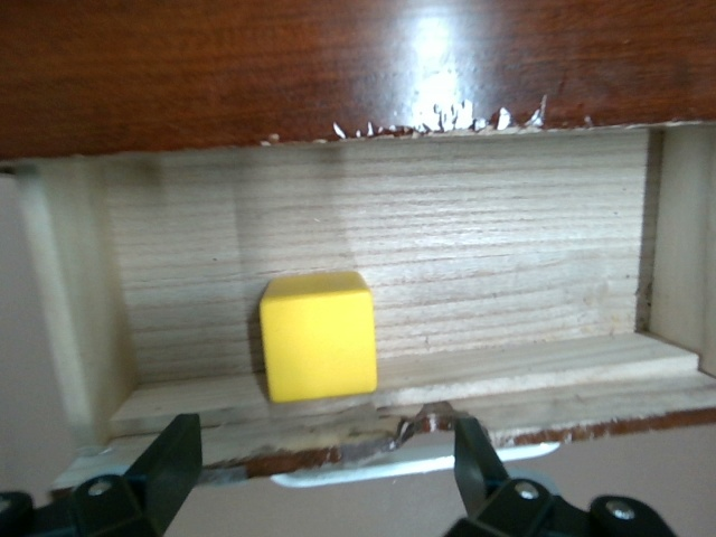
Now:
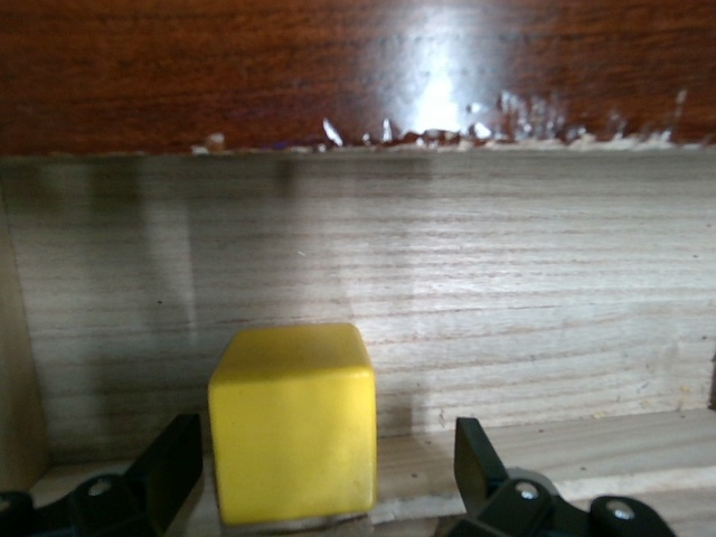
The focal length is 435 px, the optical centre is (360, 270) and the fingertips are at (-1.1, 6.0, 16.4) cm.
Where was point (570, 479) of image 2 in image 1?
[518, 375]
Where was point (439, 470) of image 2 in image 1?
[424, 375]
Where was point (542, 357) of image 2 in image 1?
[501, 294]
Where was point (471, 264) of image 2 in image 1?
[443, 224]
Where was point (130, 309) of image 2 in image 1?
[193, 265]
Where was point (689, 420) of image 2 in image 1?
[618, 339]
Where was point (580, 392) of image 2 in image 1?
[532, 321]
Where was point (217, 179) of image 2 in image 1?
[254, 167]
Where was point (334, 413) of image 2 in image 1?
[345, 321]
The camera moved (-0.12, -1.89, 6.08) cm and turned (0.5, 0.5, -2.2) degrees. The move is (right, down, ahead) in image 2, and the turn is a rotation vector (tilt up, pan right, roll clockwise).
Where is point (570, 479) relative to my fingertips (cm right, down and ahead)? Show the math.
Same point in image 1: (518, 375)
Lens distortion: small
With the camera's turn undone = (518, 375) rotated by (-0.5, -0.5, 2.2) degrees = (510, 385)
Shift in y = 385 - 479 = -94 px
Pixels from centre = 385 - 270 = 115 px
Depth = (focal length * move down - pixels from centre * move ahead) / shift = (435 * (-1.89) - 115 * 6.08) / (-94) = (-822.15 - 699.2) / (-94) = -1521.35 / (-94) = 16.2 cm
Right of the camera = (x - centre x) * depth / focal length = (570 - 360) * 16.2 / 435 = 7.8 cm
Down from the camera = (y - centre y) * depth / focal length = (479 - 270) * 16.2 / 435 = 7.8 cm
From the fingertips = (right, down, depth) - fingertips = (7.8, 7.8, 16.2) - (-1.1, 6.0, 16.4) = (8.9, 1.8, -0.2) cm
Between the fingers? no
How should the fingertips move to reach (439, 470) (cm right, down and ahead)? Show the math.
Same point in image 1: (424, 375)
Lens distortion: small
With the camera's turn undone = (424, 375) rotated by (-0.5, -0.5, 2.2) degrees = (416, 381)
Shift in y = 381 - 470 = -89 px
Pixels from centre = 381 - 270 = 111 px
Depth = (focal length * move down - pixels from centre * move ahead) / shift = (435 * (-1.89) - 111 * 6.08) / (-89) = (-822.15 - 674.88) / (-89) = -1497.03 / (-89) = 16.8 cm
Right of the camera = (x - centre x) * depth / focal length = (439 - 360) * 16.8 / 435 = 3.1 cm
Down from the camera = (y - centre y) * depth / focal length = (470 - 270) * 16.8 / 435 = 7.7 cm
From the fingertips = (right, down, depth) - fingertips = (3.1, 7.7, 16.8) - (-1.1, 6.0, 16.4) = (4.2, 1.7, 0.4) cm
Between the fingers? no
